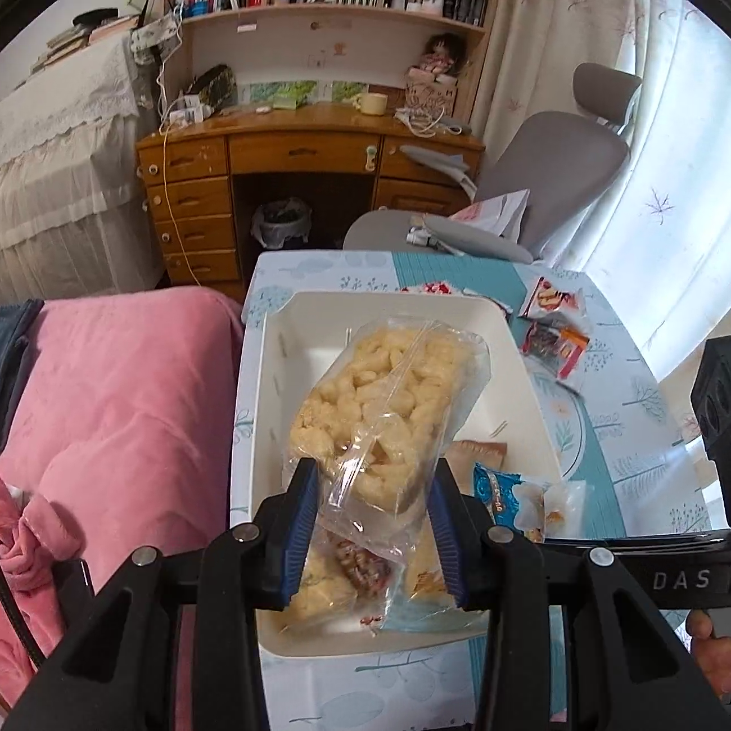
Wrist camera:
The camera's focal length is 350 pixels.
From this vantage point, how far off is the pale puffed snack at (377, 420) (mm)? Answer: About 122 millimetres.
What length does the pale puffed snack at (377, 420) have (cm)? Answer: About 9 centimetres.
